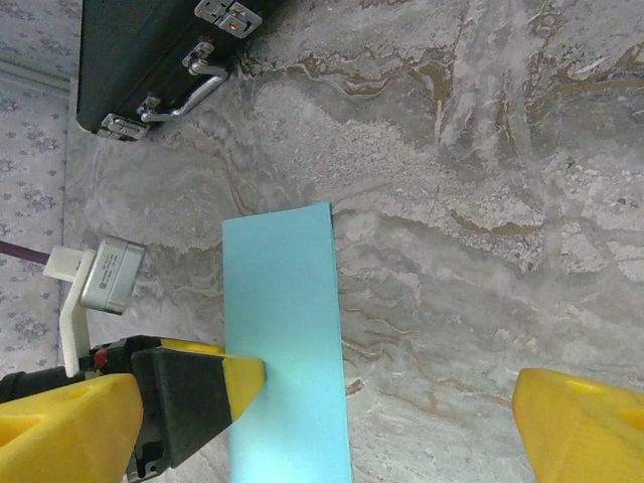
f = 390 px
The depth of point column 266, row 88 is 11.7 inches.
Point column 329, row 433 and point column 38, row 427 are 7.4 inches apart.
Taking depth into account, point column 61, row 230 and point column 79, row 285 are 24.5 inches apart.
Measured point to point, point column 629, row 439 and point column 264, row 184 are 10.1 inches apart.
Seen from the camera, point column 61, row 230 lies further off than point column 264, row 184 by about 17.2 inches.
